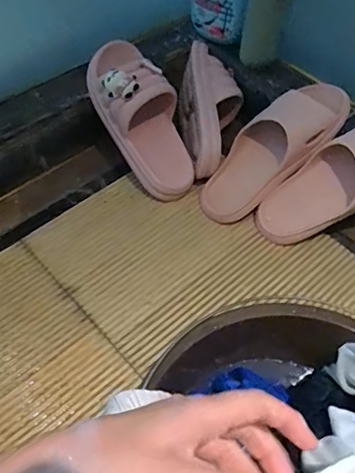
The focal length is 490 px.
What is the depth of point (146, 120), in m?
0.683
